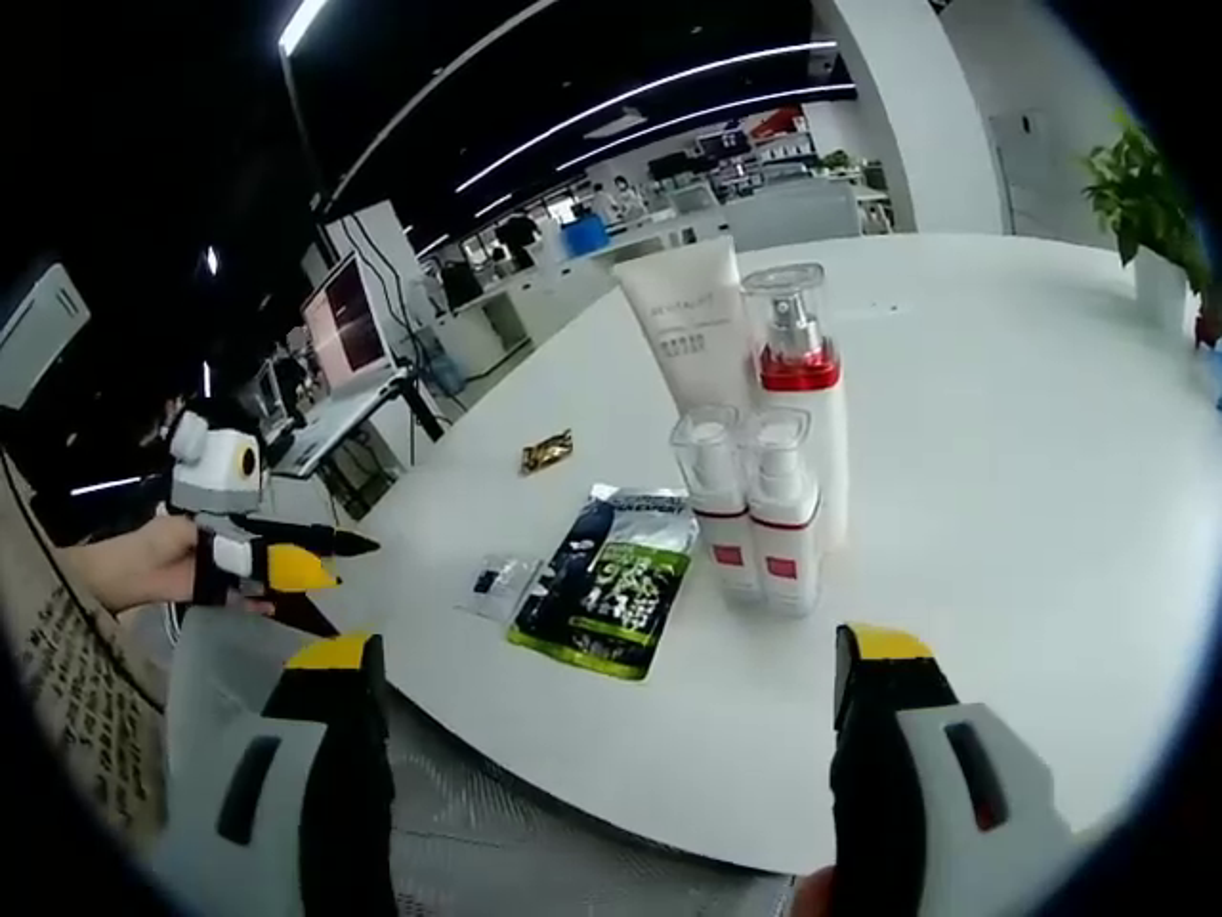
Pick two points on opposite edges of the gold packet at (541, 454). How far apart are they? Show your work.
True size ≈ 6.5 cm
Endpoints: (521, 463), (572, 442)
Size in pixels = √((572 − 521)² + (463 − 442)²) = 55 px
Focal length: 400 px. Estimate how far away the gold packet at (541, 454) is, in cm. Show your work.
Distance = focal length × true size ÷ size in pixels = 400 × 6.5 ÷ 55 = 47.3 cm
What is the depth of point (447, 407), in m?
3.219
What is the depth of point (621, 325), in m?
0.769
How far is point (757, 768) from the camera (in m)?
0.135
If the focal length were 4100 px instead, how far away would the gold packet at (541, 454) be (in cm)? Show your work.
Distance = focal length × true size ÷ size in pixels = 4100 × 6.5 ÷ 55 = 484.5 cm
